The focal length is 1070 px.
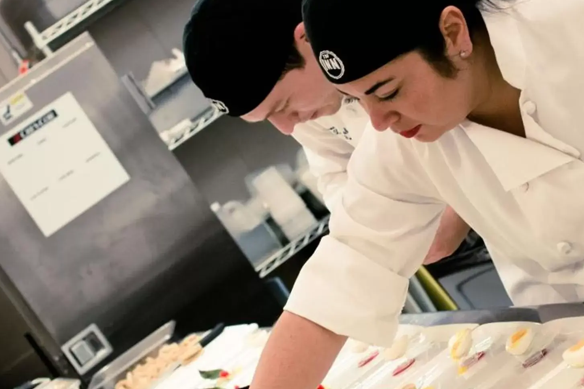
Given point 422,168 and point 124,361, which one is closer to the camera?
point 422,168

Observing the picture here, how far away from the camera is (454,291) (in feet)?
13.2

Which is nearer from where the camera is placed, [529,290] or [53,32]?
[529,290]

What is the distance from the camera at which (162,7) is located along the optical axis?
5244 millimetres

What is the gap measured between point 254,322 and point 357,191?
195 cm

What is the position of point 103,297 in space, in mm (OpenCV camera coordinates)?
(-737, 403, 4254)

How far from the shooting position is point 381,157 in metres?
1.94

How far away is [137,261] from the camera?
429 centimetres

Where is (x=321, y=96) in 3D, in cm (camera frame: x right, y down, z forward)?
(6, -21, 226)

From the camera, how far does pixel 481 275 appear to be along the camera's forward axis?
3761mm

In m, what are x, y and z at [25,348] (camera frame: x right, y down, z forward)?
(-1.17, 0.68, 4.81)

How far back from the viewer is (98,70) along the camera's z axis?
4.34 meters

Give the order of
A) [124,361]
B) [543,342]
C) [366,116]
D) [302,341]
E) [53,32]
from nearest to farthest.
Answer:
[543,342], [302,341], [366,116], [124,361], [53,32]

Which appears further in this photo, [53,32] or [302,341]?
[53,32]

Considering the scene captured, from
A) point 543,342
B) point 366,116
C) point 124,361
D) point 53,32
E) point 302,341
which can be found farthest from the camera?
point 53,32

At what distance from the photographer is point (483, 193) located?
1.87 meters

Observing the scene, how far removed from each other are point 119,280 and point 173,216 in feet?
1.09

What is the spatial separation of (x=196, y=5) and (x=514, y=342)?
1017 millimetres

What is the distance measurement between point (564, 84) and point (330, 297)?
0.56 metres

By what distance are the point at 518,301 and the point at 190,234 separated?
246cm

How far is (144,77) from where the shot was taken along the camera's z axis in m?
5.21

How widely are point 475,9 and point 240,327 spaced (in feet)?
5.56

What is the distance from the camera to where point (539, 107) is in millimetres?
1724
